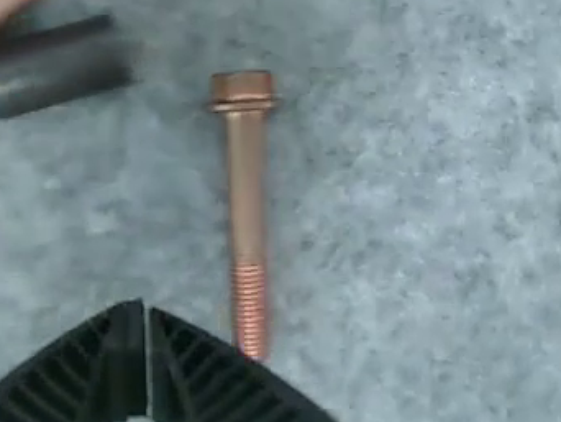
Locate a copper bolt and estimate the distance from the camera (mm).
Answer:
[243, 214], 187 mm

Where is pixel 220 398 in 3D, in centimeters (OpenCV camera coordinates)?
(-0.9, 2.7, 10.5)

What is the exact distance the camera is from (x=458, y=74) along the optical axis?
0.204 metres

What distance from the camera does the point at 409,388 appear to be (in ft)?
0.689

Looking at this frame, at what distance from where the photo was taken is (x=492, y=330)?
213 mm

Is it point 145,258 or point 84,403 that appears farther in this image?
point 145,258

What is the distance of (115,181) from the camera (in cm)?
18.8

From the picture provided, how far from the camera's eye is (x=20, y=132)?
0.597 ft

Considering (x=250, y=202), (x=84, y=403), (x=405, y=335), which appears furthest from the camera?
(x=405, y=335)

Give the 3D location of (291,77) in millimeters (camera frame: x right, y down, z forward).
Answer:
(3, -35, 195)

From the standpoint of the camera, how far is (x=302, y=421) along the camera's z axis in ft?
0.327

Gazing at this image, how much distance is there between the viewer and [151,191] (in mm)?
190

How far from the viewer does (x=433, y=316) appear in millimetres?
209

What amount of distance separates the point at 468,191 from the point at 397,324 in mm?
41

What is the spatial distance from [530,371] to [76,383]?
5.89 inches

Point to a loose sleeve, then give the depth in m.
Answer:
(51, 68), 0.167 m

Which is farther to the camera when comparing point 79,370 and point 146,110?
point 146,110

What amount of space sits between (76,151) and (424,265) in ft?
0.322
